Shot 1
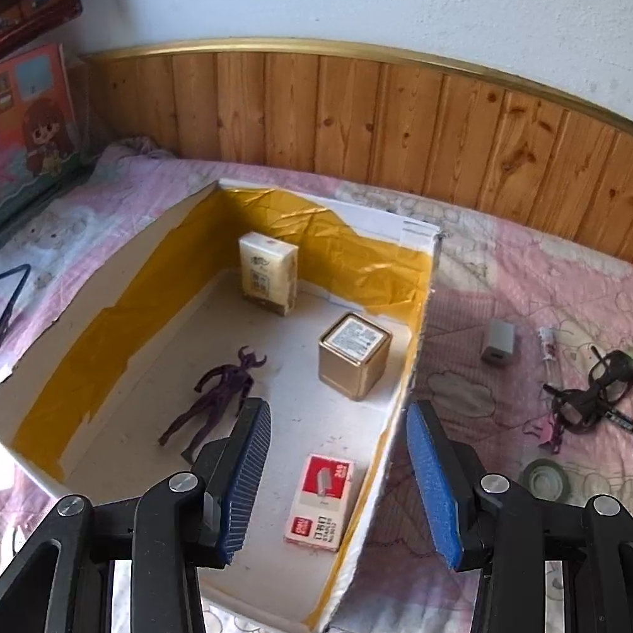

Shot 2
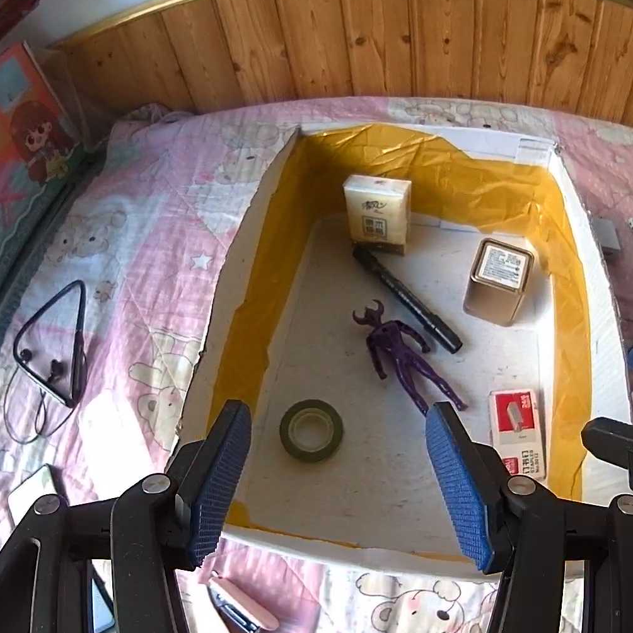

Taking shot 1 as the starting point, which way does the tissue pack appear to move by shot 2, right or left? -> Right
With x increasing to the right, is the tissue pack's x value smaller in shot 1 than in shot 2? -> Yes
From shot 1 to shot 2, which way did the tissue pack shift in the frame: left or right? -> Right
